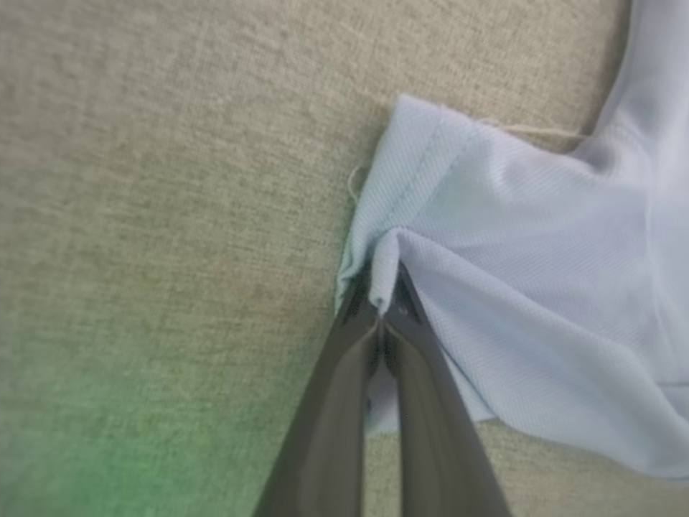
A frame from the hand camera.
What's the range from the camera to pixel 34,361?
[A] 11.4 cm
[B] 18.8 cm
[C] 7.0 cm
C
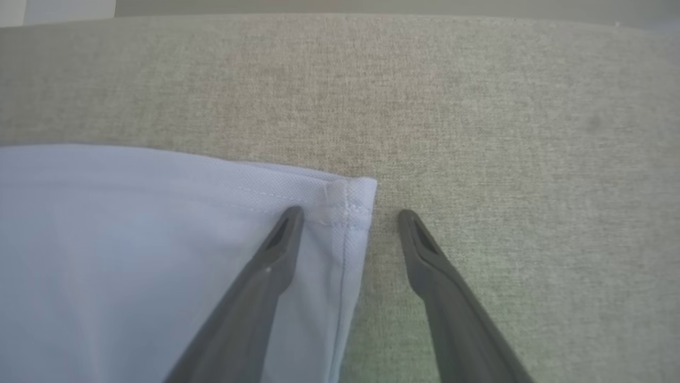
What's the range from the camera to pixel 598,213?
[A] 1.5 cm
[B] 3.0 cm
[C] 11.8 cm
[D] 6.0 cm
C
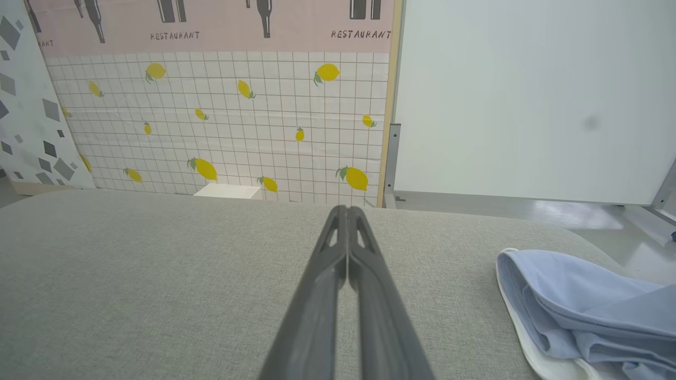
What's the range from the camera to pixel 152,253?
[A] 7.2 cm
[B] 3.4 cm
[C] 32.5 cm
[D] 15.3 cm
C
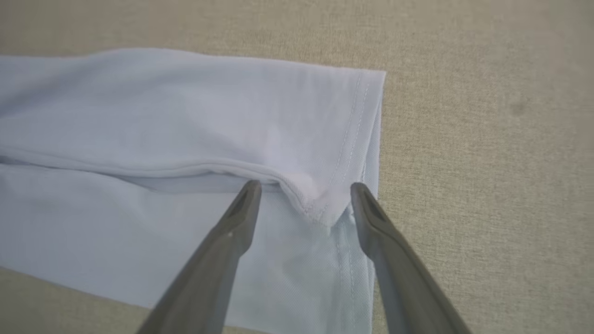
What's the range from the camera to pixel 455,56?
[A] 18.4 cm
[B] 11.6 cm
A
